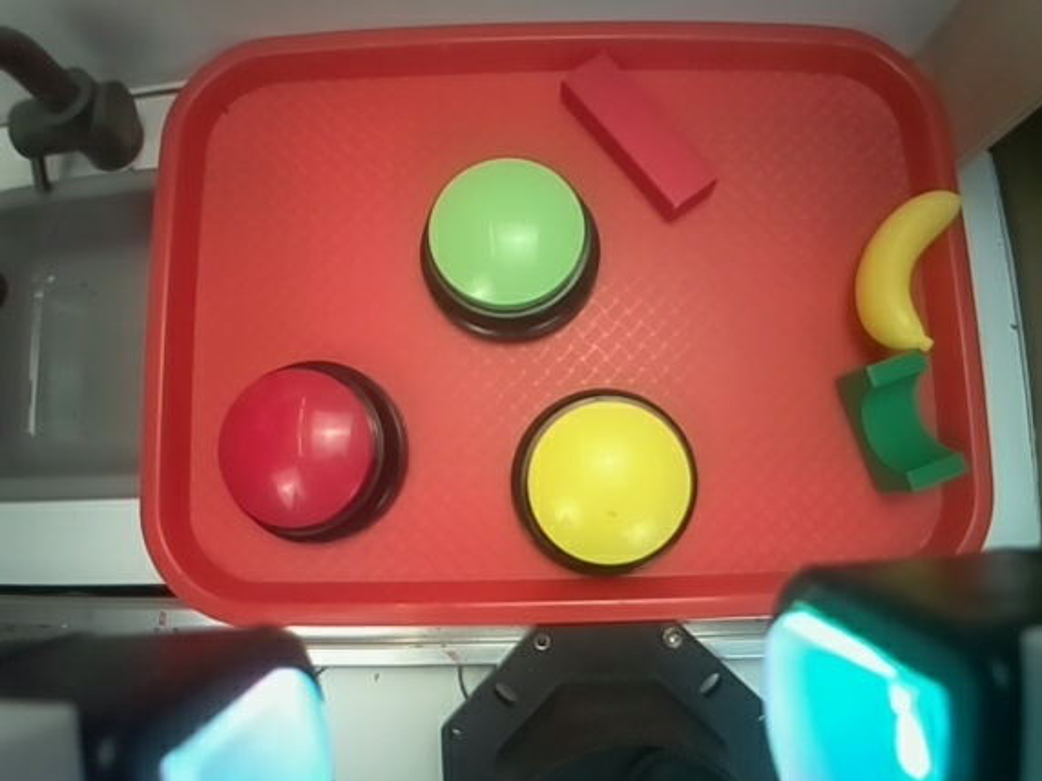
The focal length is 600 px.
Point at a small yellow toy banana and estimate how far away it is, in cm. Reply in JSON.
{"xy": [904, 267], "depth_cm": 27.7}
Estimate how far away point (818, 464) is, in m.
0.292
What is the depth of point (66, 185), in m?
0.301
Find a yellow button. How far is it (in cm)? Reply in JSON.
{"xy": [606, 480], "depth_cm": 25.5}
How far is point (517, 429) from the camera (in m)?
0.289
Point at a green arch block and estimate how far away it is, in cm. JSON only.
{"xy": [896, 424], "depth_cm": 28.1}
